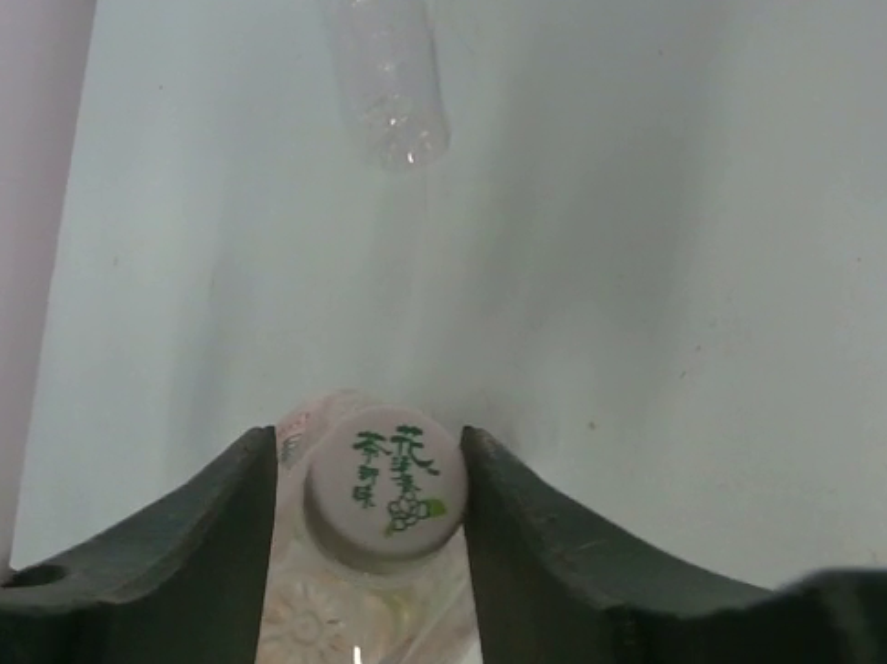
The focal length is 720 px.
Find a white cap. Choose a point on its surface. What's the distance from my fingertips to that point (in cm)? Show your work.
Where the fingertips would meet: at (366, 446), depth ~ 14.9 cm
White cap: at (386, 478), depth ~ 13.2 cm
Ahead = object depth - fingertip depth = 13.2 - 14.9 = -1.7 cm
Right of the fingertips ~ 0.4 cm
Down from the fingertips ~ 0.4 cm
Distance = sqrt(ahead**2 + right**2 + down**2) = sqrt((-1.7)**2 + 0.4**2 + 0.4**2) = 1.8 cm
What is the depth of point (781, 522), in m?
0.353
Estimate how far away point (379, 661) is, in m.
0.157
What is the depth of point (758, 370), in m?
0.365
